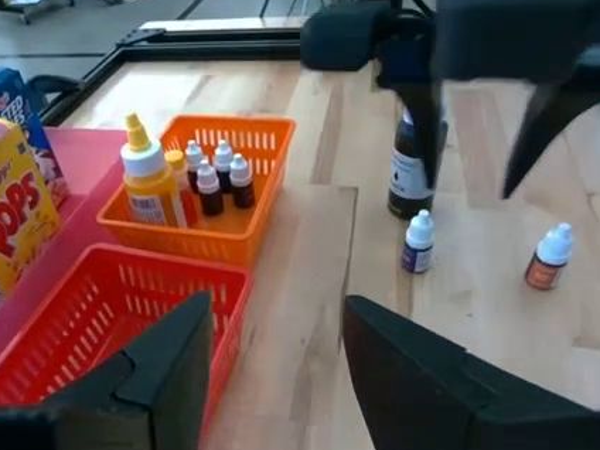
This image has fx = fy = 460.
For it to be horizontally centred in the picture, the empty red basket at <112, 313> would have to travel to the right.
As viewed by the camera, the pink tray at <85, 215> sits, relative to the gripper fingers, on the left.
